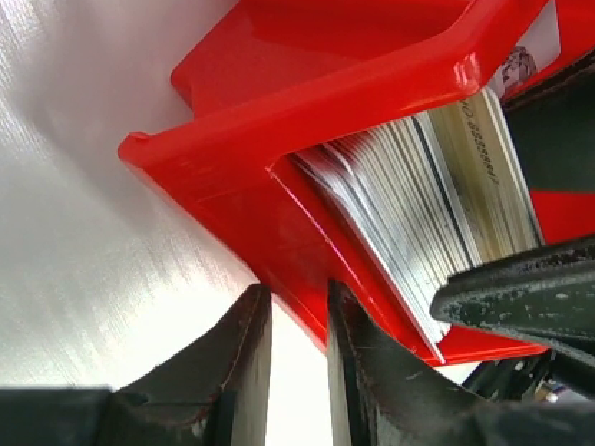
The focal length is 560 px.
Between the spot at (152, 49) and the spot at (557, 231), which is further from where the shot was taken? Answer in a sentence. Out of the spot at (557, 231) and the spot at (152, 49), the one further from the camera is the spot at (557, 231).
How far does the camera sit from the spot at (215, 116)? Answer in a sentence. The spot at (215, 116) has a depth from the camera of 10.3 cm.
Depth reading at the spot at (215, 397)? Answer in a sentence. Measured from the camera, the spot at (215, 397) is 7.5 cm away.
From this vantage point, how far off is the spot at (303, 339)? Answer in a sentence. The spot at (303, 339) has a depth from the camera of 21.5 cm.
Work out how far the spot at (187, 310) is from the camera's viewpoint. Answer in a sentence. The picture puts the spot at (187, 310) at a depth of 16.8 cm.
depth of the spot at (105, 326)
Tell me briefly. The spot at (105, 326) sits 15.0 cm from the camera.
